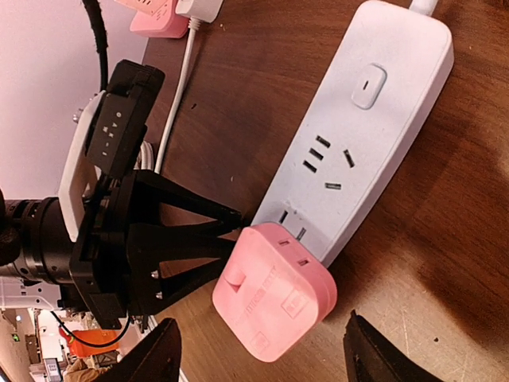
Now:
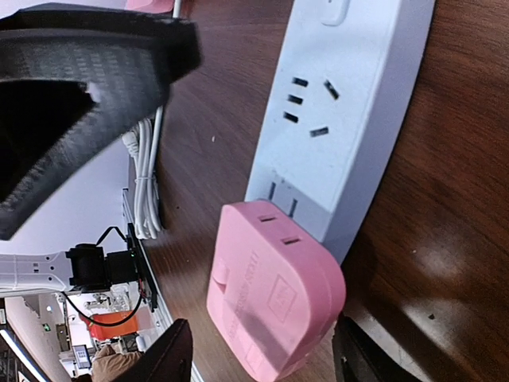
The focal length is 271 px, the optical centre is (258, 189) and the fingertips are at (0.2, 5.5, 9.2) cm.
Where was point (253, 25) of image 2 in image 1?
[283, 77]
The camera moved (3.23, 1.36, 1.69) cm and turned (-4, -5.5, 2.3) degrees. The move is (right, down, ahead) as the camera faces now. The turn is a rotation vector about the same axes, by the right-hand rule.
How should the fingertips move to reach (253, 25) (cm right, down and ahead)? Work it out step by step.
Match in image 1: (283, 77)
Lens distortion: noticeable, but triangulation still works here
With the camera's turn undone = (283, 77) rotated by (4, 5.5, -2.3) degrees = (306, 51)
Parallax in x = 306 − 253 = 53 px
Pixels from centre = 306 − 258 = 48 px
Depth = (focal length × move right − pixels from centre × move ahead) ÷ parallax = (271 × 3.23 − 48 × 1.69) ÷ 53 = (875.33 − 81.12) ÷ 53 = 794.21 ÷ 53 = 15.0 cm
Right of the camera ≈ -0.3 cm
Down from the camera ≈ -10.4 cm
Offset = (right, down, depth) − fingertips = (-0.3, -10.4, 15.0) − (0.2, 5.5, 9.2) = (-0.5, -15.9, 5.8) cm
Would closing now pinch that exact spot? no
